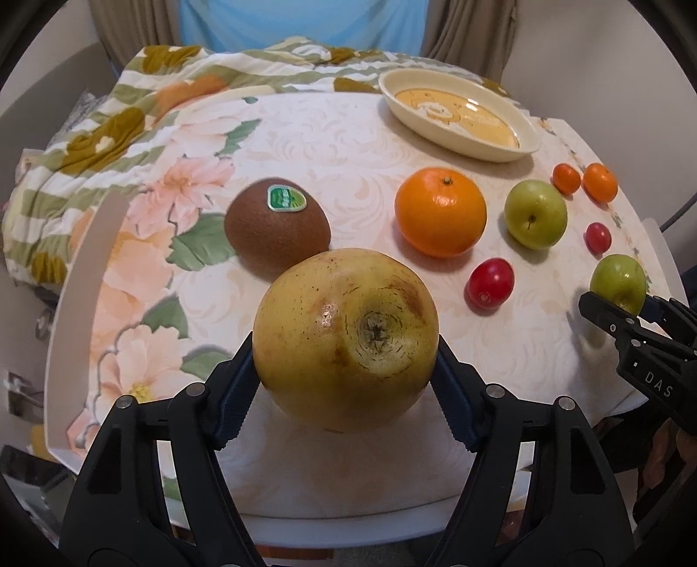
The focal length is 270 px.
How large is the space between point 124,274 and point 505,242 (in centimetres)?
28.7

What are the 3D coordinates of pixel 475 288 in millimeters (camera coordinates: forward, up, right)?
(143, -13, 74)

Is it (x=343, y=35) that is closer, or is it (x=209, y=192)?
(x=209, y=192)

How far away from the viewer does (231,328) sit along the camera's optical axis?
13.8 cm

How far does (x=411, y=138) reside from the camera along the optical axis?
241mm

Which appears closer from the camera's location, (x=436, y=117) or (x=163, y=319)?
(x=163, y=319)

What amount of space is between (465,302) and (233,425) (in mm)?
142

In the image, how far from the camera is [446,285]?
16.0 centimetres

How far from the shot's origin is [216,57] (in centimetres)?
57.8

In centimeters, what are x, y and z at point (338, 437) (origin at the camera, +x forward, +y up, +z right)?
(11.3, -8.4, -0.4)

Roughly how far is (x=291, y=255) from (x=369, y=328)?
0.075m

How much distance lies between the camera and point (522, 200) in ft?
0.516

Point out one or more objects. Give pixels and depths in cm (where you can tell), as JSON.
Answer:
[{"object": "large orange", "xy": [440, 212], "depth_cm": 13.7}, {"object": "striped floral blanket", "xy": [87, 144]}, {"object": "kiwi", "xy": [278, 227], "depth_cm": 12.9}, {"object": "yellowish apple", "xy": [345, 336], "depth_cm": 7.0}]

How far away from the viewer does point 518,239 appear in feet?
0.560

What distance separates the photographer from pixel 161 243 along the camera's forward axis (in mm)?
162

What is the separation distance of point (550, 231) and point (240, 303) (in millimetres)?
210

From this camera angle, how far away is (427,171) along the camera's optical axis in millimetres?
150

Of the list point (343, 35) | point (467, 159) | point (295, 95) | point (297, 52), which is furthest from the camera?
point (343, 35)
